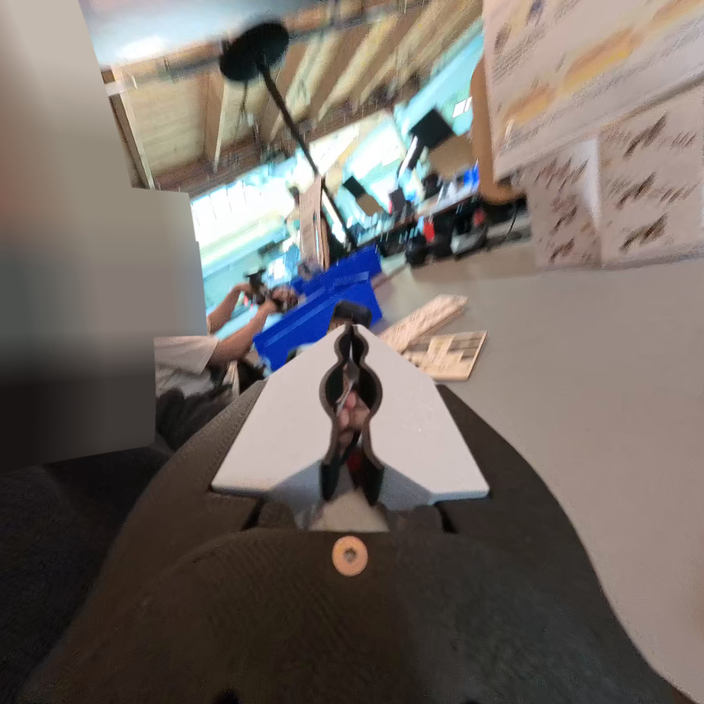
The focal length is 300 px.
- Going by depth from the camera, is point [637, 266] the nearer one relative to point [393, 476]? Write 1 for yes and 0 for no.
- 0
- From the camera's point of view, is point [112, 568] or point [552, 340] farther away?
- Point [552, 340].
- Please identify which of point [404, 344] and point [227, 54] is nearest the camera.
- Point [404, 344].
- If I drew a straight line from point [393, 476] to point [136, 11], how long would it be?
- 2953 mm.
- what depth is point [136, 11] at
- 1755 mm.
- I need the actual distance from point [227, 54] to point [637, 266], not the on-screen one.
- 1955 mm.
